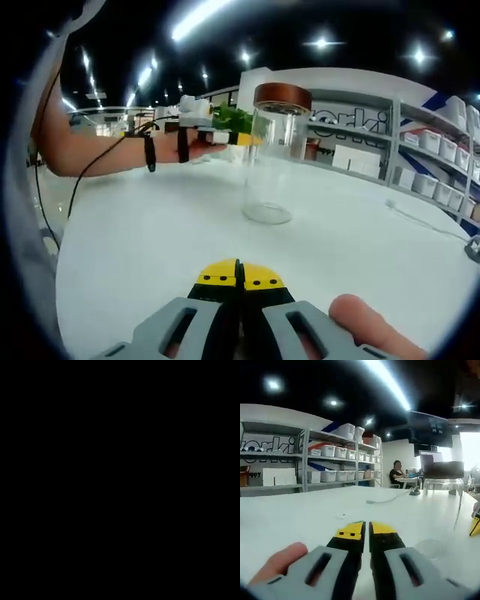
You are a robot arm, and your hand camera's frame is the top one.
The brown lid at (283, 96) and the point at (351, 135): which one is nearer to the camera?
brown lid at (283, 96)
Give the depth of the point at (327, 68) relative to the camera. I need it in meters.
2.016
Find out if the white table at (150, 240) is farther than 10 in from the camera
no
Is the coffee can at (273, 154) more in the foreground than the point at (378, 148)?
yes
